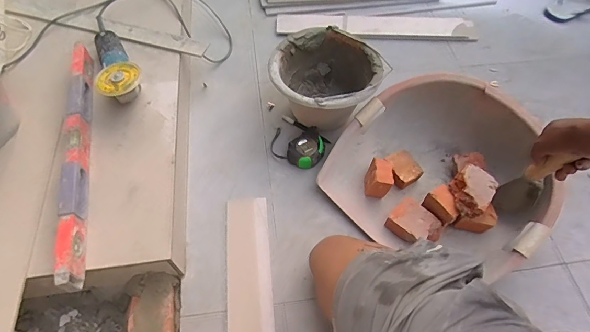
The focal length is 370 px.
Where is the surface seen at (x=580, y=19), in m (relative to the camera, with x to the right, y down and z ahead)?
(0.981, -0.503, 1.270)

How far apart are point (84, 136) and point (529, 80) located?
3.947 feet

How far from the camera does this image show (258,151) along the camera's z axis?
0.899 metres

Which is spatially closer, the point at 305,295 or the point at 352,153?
the point at 305,295

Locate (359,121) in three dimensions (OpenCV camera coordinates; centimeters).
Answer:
(14.6, -10.1, 84.5)

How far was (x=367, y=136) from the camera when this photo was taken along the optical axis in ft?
2.856

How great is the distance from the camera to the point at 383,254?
578 millimetres

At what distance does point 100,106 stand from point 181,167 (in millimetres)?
236

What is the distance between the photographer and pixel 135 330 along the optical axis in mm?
668

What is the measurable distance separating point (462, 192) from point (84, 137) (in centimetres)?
77.5

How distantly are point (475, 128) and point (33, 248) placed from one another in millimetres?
941

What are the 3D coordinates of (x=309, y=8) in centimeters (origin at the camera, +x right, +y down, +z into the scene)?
(4.8, -50.3, 118.5)

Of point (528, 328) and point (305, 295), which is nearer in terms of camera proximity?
point (528, 328)

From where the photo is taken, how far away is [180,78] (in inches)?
35.96

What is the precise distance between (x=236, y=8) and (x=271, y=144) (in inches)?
21.84

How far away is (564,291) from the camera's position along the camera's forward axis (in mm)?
758

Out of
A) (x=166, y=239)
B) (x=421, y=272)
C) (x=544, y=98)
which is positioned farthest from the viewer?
(x=544, y=98)

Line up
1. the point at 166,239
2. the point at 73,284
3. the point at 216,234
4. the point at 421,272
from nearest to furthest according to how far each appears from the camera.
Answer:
the point at 421,272
the point at 73,284
the point at 166,239
the point at 216,234

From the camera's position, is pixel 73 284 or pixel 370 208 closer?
pixel 73 284

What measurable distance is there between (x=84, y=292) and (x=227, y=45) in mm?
733

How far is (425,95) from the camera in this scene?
2.785 feet

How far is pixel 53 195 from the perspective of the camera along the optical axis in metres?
0.709

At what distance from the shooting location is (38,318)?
74.5 centimetres
